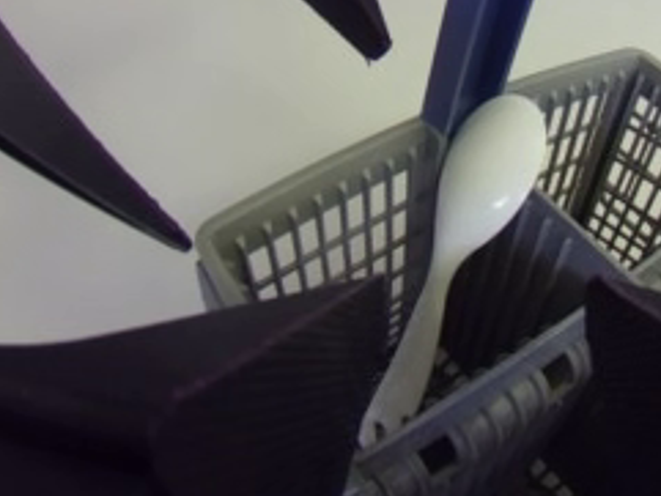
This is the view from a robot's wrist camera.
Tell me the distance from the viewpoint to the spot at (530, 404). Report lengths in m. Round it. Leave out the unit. 0.14
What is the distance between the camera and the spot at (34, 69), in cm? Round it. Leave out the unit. 12
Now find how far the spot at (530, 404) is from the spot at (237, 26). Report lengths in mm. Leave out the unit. 333
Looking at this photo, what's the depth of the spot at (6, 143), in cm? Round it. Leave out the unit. 12
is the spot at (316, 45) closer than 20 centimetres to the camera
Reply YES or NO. NO
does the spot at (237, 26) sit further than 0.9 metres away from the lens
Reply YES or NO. NO
